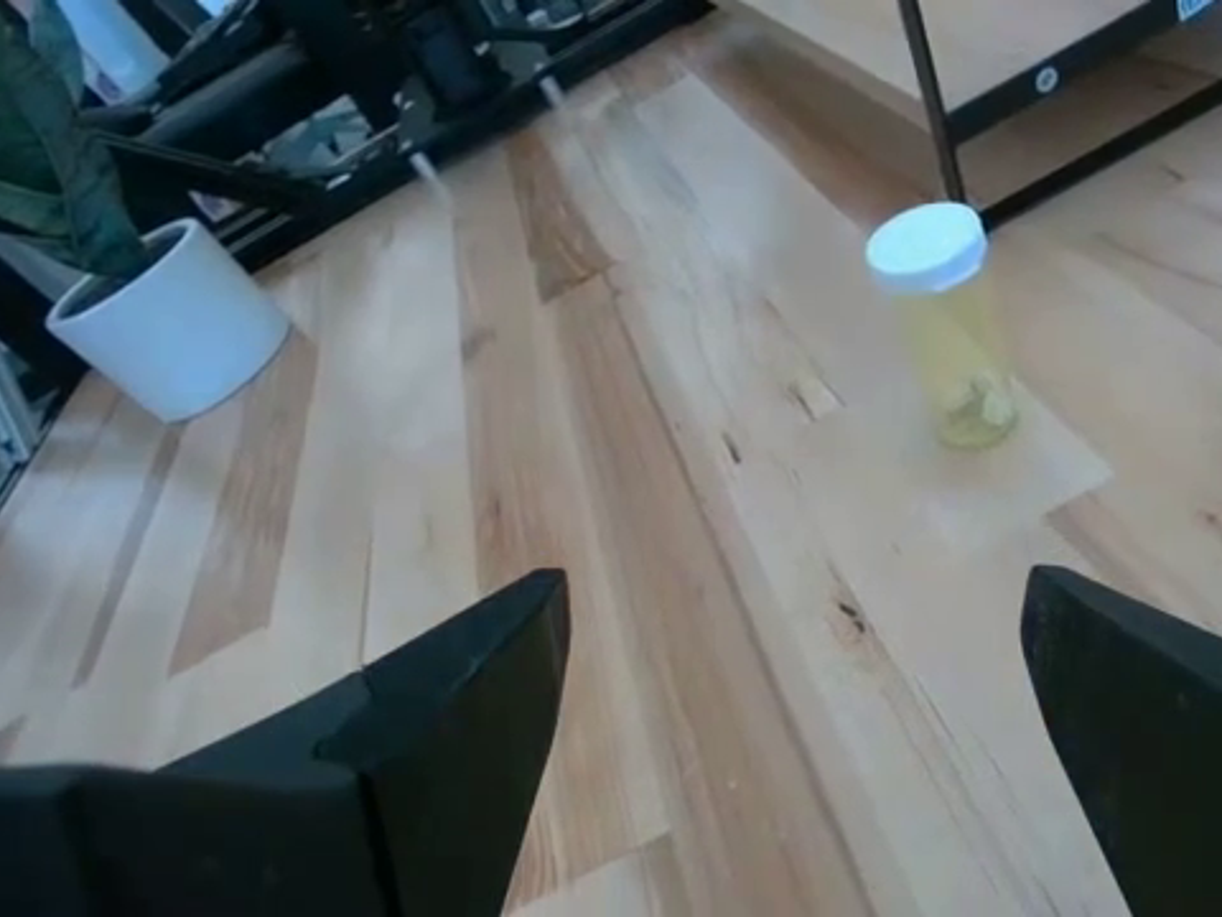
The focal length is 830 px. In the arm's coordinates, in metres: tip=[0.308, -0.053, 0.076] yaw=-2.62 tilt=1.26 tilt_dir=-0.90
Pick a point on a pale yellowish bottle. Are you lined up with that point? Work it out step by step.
Pale yellowish bottle: at (930, 243)
Where the gripper would land, going straight down: (947, 854)
Error right in the picture ~ 0.035 m, ignoring height (the point only appears left of the landing spot because of the viewpoint)
Error up in the picture ~ 0.102 m
Picture right, in the arm's axes = (cos(yaw), sin(yaw)) = (cos(-2.62), sin(-2.62)) = (-0.867, -0.498)
Picture up, in the arm's axes = (-sin(yaw), cos(yaw)) = (0.498, -0.867)
Move = error right * picture right + error up * picture up = 0.035 * (-0.867, -0.498) + 0.102 * (0.498, -0.867) = (0.020, -0.106) m
Target = tip + move = (0.308, -0.053) + (0.020, -0.106) = (0.328, -0.159) m
Length of the move = sqrt(0.020**2 + (-0.106)**2) = 0.108 m
Lined up (within 0.02 m)? 0.108 >= 0.02, so no
